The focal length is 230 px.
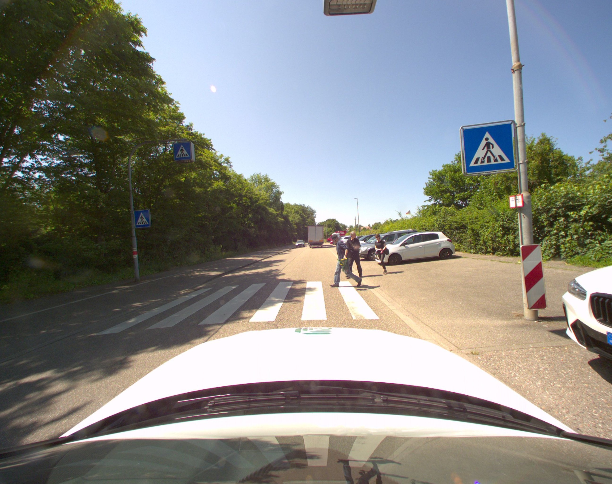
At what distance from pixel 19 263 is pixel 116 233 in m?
3.38

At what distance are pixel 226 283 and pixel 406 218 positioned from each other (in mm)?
20013

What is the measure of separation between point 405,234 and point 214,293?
9.71 meters

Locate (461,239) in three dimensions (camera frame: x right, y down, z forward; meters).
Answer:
(8.82, -0.10, 13.35)

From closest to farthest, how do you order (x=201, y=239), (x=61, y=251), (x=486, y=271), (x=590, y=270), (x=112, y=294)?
(x=590, y=270), (x=486, y=271), (x=112, y=294), (x=61, y=251), (x=201, y=239)

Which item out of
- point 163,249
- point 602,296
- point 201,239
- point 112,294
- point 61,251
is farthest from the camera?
point 201,239

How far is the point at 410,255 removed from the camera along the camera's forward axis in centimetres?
1134

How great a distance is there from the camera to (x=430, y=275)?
25.7 feet

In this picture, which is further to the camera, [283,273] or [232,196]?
[232,196]

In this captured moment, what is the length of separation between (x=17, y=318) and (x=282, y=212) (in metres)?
65.3

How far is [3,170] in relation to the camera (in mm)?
8082

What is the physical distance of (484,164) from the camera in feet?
12.4

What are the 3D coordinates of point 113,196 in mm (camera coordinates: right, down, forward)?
(-9763, -2148, 11361)

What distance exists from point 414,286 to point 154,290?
366 inches

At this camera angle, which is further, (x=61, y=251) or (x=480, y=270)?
(x=61, y=251)

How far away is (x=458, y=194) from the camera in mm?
21740

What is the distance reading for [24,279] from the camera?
8198mm

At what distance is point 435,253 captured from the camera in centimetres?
1122

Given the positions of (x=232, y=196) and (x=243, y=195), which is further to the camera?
(x=243, y=195)

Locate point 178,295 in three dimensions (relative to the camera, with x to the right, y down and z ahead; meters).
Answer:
(-4.57, 1.87, 7.91)

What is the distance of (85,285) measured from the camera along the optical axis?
30.3ft

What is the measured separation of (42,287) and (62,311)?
122 inches

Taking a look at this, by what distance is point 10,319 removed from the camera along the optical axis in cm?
564
